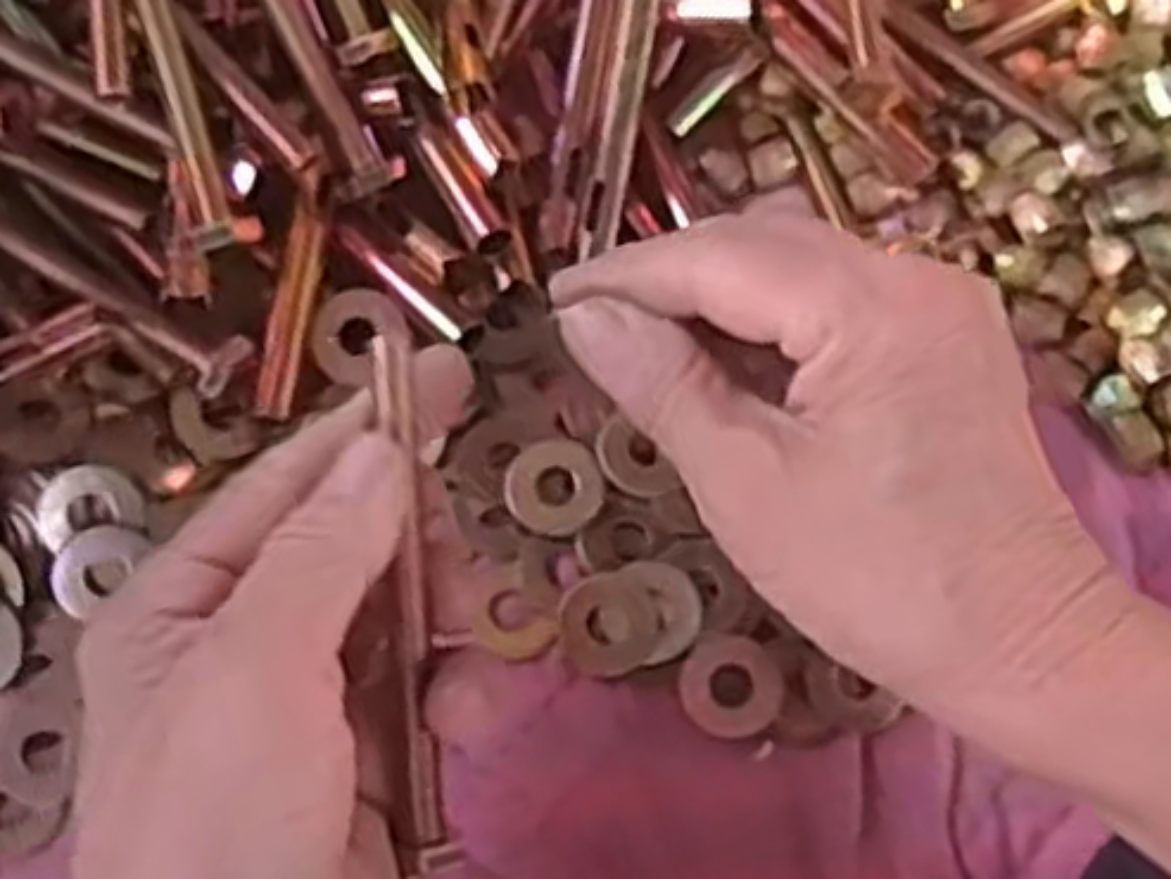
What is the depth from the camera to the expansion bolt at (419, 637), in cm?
30.7
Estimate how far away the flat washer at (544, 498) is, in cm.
39.6
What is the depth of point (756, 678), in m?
0.375
